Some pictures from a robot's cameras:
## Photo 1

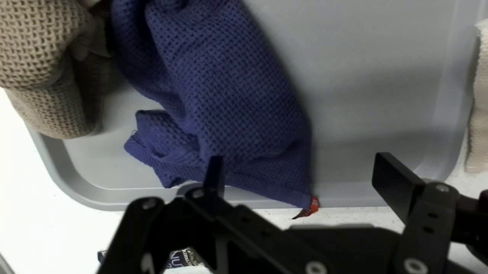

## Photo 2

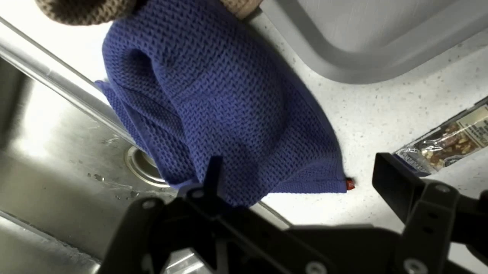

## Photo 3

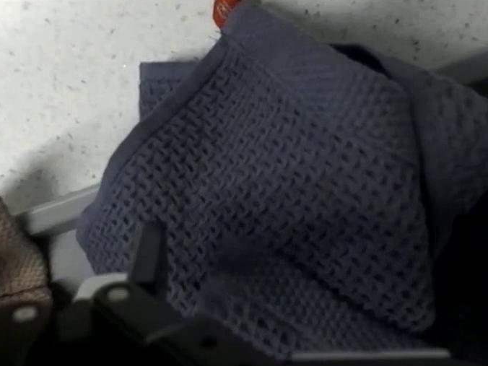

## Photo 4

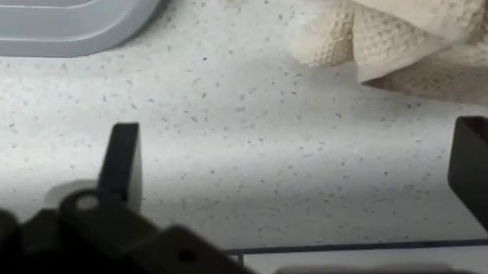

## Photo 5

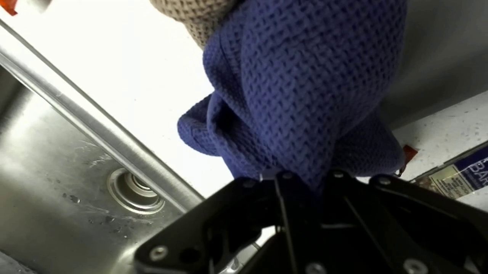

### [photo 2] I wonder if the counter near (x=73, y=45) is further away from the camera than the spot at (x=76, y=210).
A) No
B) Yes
A

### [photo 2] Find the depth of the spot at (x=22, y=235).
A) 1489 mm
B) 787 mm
B

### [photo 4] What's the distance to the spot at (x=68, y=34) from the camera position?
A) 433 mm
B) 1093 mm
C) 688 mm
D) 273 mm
D

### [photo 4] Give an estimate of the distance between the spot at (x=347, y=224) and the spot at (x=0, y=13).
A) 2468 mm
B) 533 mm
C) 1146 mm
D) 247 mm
D

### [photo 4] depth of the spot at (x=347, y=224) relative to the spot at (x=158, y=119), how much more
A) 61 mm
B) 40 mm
A

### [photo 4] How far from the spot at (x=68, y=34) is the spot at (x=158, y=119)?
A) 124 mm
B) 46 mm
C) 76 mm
C

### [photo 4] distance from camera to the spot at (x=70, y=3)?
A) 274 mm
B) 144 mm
A

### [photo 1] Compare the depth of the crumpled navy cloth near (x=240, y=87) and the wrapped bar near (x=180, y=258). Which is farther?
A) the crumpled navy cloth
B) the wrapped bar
B

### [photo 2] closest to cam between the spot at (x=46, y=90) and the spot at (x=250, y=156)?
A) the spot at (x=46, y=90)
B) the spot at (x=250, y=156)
B

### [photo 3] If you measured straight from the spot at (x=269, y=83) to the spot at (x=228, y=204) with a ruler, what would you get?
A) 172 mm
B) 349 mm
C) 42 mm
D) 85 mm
C

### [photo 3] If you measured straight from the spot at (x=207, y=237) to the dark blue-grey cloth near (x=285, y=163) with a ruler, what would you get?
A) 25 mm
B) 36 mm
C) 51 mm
B

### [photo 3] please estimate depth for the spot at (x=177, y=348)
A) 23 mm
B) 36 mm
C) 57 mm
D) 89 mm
D

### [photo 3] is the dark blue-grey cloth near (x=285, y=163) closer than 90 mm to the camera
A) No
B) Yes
A

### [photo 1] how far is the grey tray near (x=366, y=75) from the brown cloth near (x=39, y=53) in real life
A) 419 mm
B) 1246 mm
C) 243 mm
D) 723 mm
C

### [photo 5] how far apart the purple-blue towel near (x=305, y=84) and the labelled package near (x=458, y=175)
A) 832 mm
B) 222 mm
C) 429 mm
B

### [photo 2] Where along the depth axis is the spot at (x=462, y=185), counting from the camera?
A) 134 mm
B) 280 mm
B

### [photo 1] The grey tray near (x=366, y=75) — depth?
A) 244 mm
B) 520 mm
A

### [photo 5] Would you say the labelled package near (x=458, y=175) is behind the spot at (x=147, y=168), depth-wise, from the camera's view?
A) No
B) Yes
A

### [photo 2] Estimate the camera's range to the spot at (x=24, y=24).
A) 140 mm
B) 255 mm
B

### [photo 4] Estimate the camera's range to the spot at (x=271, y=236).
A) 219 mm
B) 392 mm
B

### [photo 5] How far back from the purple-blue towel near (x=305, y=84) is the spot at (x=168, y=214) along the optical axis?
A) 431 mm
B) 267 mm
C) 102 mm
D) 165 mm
A

